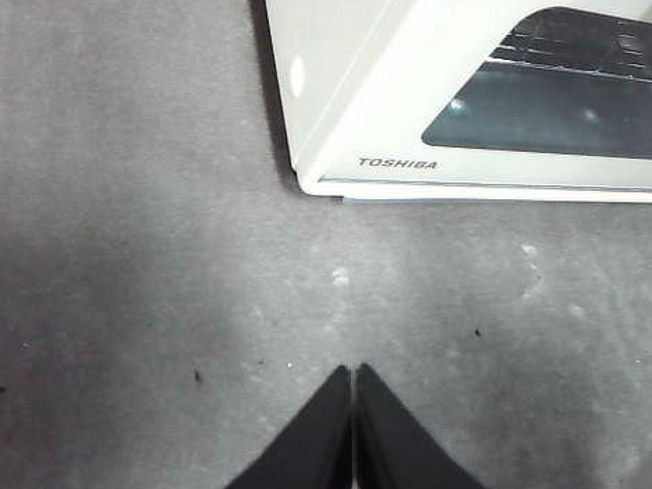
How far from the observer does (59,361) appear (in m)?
0.260

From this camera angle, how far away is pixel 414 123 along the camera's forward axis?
26.0 centimetres

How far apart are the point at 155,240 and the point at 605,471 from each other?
0.253 metres

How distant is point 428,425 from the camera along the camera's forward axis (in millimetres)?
302

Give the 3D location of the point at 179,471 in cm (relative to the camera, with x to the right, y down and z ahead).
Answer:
(-5.8, 9.0, 25.8)

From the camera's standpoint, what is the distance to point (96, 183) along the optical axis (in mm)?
297

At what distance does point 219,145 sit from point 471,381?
176mm

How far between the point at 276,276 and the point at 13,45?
17.0cm

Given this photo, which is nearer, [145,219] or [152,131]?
[145,219]

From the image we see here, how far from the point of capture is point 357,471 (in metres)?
0.112

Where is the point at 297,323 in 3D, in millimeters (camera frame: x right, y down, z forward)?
(-13, 38, 301)

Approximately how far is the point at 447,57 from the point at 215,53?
17.4 centimetres

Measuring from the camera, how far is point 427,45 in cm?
21.1

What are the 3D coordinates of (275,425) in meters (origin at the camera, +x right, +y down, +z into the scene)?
(-0.022, 0.078, 0.278)

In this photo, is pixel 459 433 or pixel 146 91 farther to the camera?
pixel 146 91

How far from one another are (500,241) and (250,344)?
163mm

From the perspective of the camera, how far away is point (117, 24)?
33.8 centimetres

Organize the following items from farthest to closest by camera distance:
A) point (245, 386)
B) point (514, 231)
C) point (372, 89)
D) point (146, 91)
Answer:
1. point (514, 231)
2. point (146, 91)
3. point (245, 386)
4. point (372, 89)

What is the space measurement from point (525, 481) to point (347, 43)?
0.221m

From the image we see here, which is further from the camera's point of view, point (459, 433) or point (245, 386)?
point (459, 433)

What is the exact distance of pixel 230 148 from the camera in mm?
330

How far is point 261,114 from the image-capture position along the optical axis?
346 millimetres

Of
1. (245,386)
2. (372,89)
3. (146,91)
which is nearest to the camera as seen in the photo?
(372,89)
